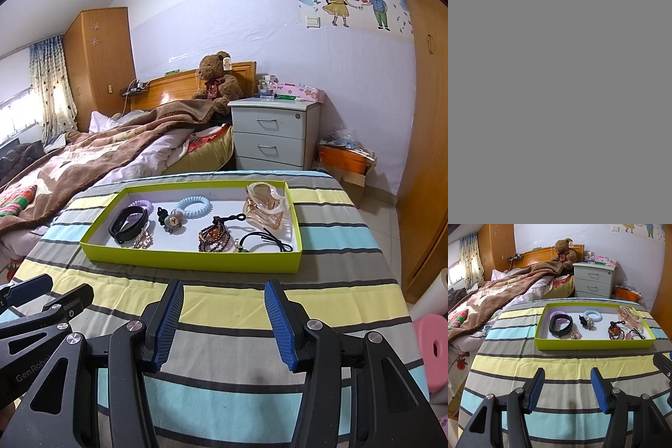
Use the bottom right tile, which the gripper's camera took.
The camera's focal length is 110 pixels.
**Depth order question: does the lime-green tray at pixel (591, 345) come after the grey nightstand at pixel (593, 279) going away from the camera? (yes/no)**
no

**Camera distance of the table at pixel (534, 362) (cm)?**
Depth: 20.2 centimetres.

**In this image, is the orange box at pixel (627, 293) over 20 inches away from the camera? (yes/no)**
yes

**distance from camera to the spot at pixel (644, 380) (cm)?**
I'd say 14.5 centimetres.

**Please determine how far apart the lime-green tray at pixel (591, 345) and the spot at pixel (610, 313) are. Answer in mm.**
The distance is about 170 millimetres.

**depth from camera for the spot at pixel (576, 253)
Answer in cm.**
Its depth is about 106.1 centimetres.

